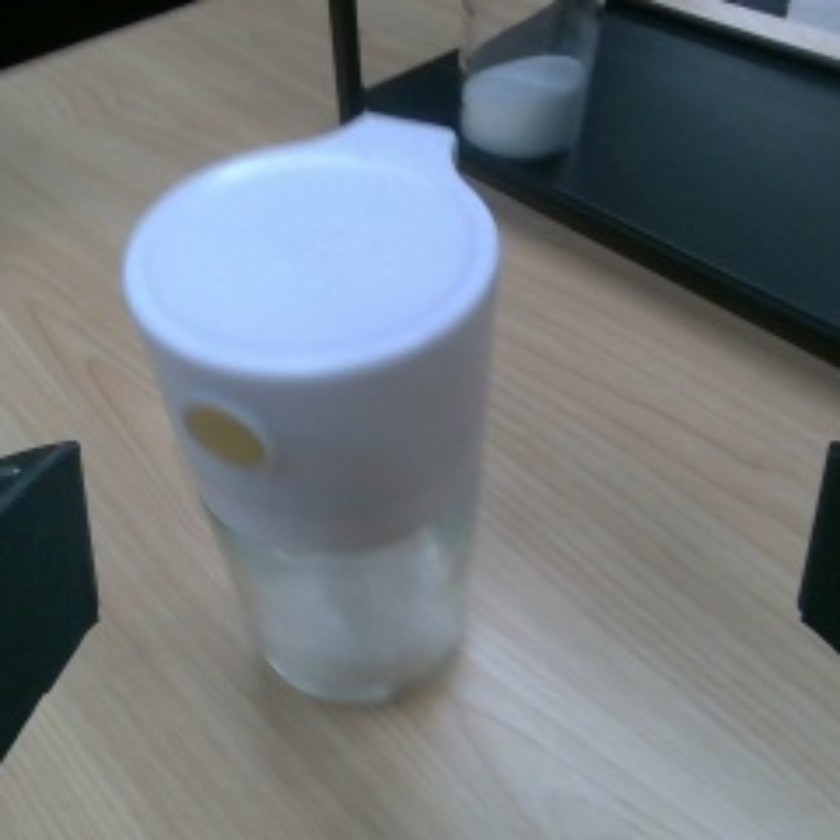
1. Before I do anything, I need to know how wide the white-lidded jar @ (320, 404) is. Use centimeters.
Around 5.3 centimeters
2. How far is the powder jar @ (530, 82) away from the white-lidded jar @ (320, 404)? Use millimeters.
Around 272 millimeters
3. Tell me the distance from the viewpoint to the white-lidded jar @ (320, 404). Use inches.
Around 4.2 inches
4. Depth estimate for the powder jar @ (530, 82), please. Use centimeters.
Around 32.6 centimeters
